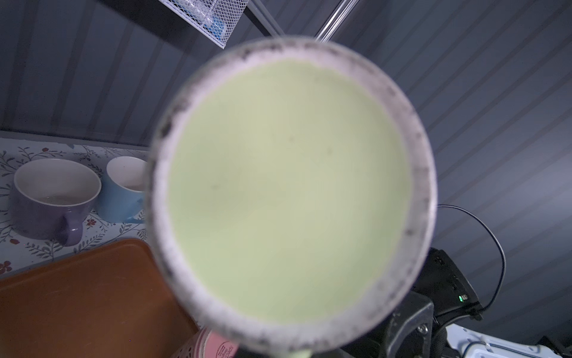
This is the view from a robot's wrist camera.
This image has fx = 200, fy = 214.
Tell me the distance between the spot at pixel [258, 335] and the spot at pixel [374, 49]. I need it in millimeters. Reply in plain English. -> The spot at pixel [258, 335] and the spot at pixel [374, 49] are 760 mm apart.
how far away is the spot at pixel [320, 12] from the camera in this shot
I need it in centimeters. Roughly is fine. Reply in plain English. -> From where the picture was taken, the spot at pixel [320, 12] is about 63 cm away.
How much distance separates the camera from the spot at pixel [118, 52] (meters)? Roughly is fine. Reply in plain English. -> The spot at pixel [118, 52] lies at roughly 0.40 m from the camera.
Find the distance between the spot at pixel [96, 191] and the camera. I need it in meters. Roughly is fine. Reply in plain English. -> The spot at pixel [96, 191] sits 0.32 m from the camera.
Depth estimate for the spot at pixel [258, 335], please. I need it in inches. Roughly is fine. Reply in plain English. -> The estimated depth of the spot at pixel [258, 335] from the camera is 4 in.
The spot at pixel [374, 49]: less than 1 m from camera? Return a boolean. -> True
